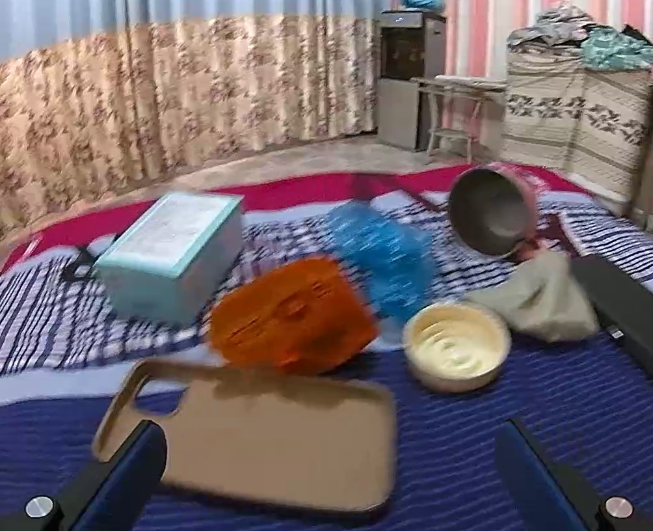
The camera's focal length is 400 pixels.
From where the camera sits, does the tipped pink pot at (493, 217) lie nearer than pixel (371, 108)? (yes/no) Yes.
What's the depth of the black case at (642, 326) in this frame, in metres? 0.226 m.
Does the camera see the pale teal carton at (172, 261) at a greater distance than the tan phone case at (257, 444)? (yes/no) Yes.
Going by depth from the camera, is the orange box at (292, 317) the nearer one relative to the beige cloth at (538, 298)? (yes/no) Yes.
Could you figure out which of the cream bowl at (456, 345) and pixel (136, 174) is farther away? Pixel (136, 174).
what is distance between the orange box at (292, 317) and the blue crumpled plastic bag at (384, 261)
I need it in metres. 0.083 m.
